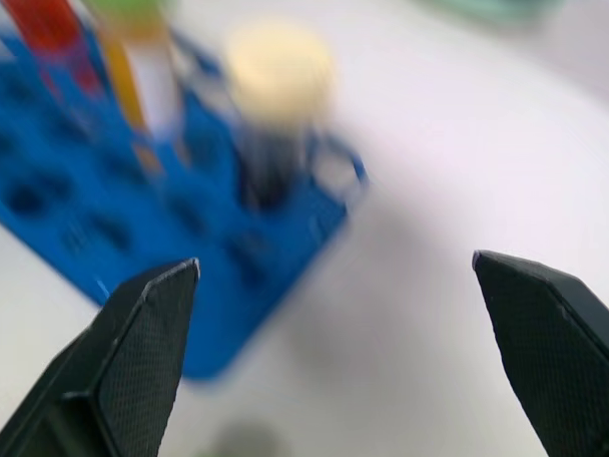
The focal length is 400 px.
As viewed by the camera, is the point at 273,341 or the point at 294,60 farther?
the point at 273,341

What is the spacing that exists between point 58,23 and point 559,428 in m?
0.236

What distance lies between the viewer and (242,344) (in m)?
0.168

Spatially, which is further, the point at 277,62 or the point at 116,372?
the point at 277,62

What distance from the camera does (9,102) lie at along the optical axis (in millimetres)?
196

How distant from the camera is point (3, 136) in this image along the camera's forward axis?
0.622ft

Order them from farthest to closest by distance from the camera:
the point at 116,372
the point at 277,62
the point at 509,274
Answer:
1. the point at 277,62
2. the point at 509,274
3. the point at 116,372

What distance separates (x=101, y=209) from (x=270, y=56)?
11.0 centimetres

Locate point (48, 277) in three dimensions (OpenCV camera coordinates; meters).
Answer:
(-0.123, 0.023, 0.185)

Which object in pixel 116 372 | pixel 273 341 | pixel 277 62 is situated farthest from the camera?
pixel 273 341

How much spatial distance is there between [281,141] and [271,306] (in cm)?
7.3

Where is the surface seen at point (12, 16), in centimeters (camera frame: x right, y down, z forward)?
(-13.1, -9.5, 17.3)

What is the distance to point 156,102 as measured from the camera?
0.168 meters

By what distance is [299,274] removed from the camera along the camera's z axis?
0.175 meters

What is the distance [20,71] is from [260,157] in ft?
0.499

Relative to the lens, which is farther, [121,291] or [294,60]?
[294,60]

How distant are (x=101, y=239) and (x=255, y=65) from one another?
0.109m

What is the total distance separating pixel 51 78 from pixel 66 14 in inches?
1.40

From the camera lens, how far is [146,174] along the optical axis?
0.605ft

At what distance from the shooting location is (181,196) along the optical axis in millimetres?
181

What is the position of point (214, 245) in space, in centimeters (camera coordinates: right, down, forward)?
(-4.0, 0.7, 17.5)

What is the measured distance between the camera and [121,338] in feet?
0.203

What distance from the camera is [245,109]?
13.0cm
